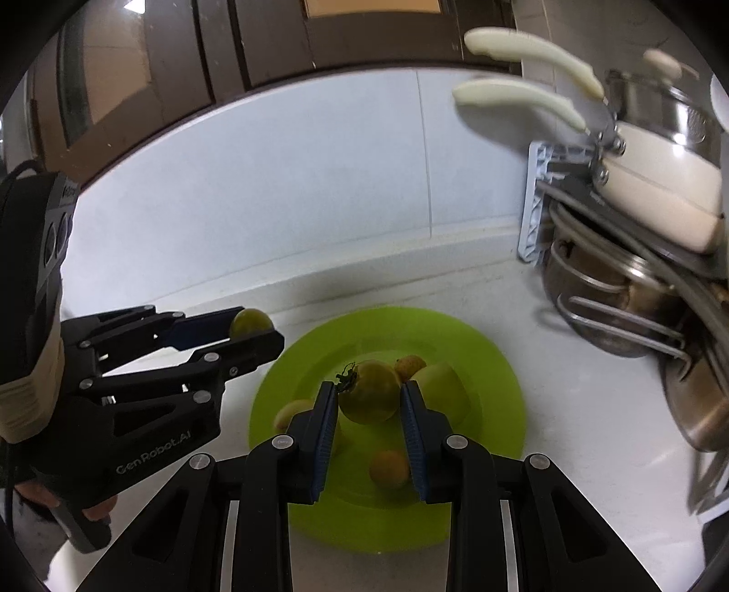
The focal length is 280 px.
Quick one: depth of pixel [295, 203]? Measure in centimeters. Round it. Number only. 27
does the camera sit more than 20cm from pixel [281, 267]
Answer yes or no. Yes
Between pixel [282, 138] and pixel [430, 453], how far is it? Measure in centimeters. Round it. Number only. 27
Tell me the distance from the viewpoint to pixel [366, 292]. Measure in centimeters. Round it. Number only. 34
